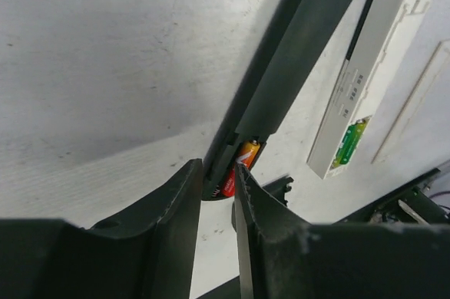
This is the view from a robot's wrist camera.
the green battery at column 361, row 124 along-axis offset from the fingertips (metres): 0.065
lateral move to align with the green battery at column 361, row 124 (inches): 4.0 right
